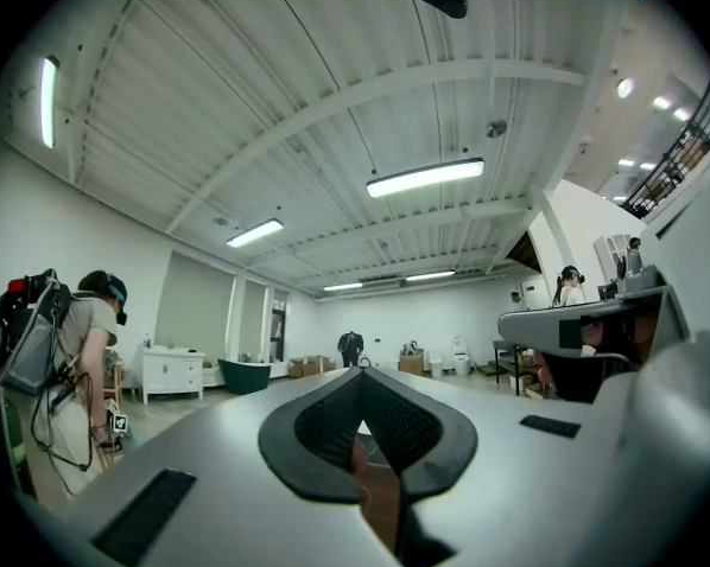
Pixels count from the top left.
Q1. How far from the camera would you say the spot at (405, 330) is? Report lengths in feet.
A1. approx. 17.0 feet

Q2. Find the depth of the spot at (386, 116). Report lengths in feet.
A2. approx. 3.9 feet

Q3. Please tell me the depth of the spot at (286, 253) as seen from the camera. Report lengths in feet.
A3. approx. 11.3 feet

Q4. Please compute the straight-line distance between the spot at (405, 330) and the spot at (356, 310). Report lengths in feet.
A4. approx. 5.5 feet

Q5. Distance of the spot at (235, 269) from camera < 5.7 feet? (Y/N)
A5. N

Q6. how far away is the spot at (356, 310) from the camera in this shot
Report lengths in feet.
A6. approx. 19.2 feet

